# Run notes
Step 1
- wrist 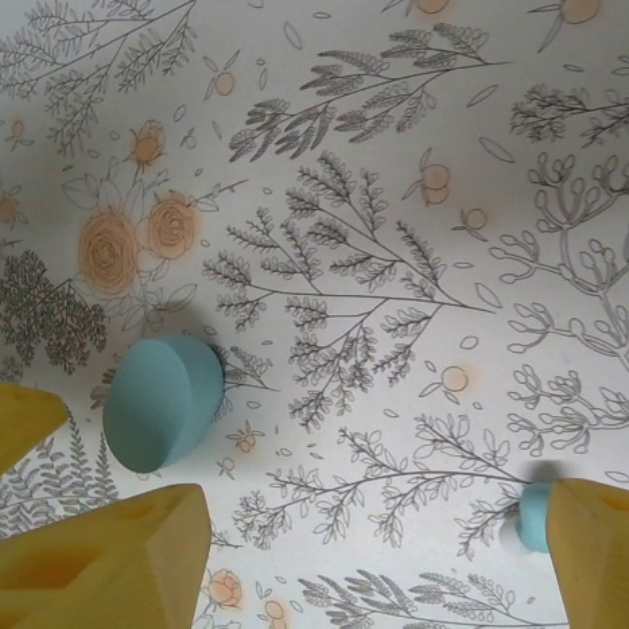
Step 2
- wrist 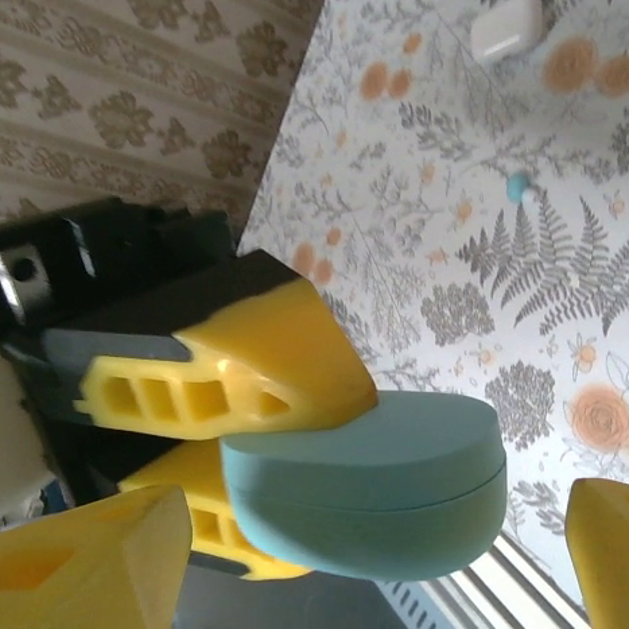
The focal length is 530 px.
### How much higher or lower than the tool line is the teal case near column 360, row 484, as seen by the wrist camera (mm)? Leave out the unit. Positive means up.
10

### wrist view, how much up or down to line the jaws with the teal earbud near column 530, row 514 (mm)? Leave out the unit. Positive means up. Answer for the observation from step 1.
-57

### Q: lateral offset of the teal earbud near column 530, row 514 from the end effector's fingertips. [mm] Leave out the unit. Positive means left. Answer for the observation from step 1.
-49

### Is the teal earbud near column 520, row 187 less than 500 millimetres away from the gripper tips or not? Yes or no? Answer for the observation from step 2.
yes

